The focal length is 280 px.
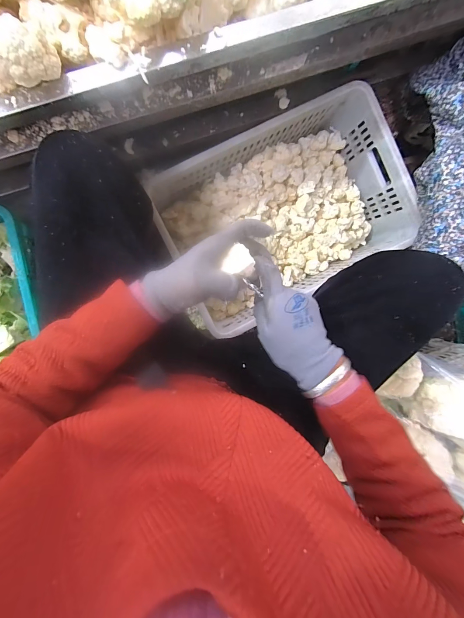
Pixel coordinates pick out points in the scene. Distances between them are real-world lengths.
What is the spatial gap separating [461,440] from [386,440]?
1.283 feet

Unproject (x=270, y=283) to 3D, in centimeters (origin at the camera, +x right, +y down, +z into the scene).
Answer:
(4.1, -3.1, 31.9)

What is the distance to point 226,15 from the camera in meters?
0.363

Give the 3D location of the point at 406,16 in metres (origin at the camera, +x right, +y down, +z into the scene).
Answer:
(0.268, -0.455, 0.428)

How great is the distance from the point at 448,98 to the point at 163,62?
49.2 centimetres

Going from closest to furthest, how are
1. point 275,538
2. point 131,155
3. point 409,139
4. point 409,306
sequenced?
point 275,538
point 409,306
point 131,155
point 409,139

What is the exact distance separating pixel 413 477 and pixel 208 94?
549 mm

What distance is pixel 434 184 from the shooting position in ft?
1.667

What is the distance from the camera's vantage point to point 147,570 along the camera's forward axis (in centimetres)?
13.1

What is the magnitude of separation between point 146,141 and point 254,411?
55.2 centimetres

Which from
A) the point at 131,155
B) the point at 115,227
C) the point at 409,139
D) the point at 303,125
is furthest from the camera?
the point at 409,139

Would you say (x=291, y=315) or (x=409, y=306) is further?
(x=409, y=306)

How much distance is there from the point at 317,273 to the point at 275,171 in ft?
0.835

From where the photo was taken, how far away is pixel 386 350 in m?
0.381

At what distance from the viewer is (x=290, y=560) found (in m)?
0.178

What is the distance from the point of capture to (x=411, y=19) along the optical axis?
1.434 ft

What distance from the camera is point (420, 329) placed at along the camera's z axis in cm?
38.0

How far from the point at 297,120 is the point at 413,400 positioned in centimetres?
64.1

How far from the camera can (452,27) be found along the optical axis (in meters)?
0.510

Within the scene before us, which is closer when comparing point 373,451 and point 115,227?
point 373,451

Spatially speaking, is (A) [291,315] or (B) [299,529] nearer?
(B) [299,529]

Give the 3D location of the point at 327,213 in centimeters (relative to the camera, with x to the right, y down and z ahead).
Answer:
(22.9, -23.8, 69.3)

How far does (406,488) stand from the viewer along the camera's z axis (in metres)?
0.299
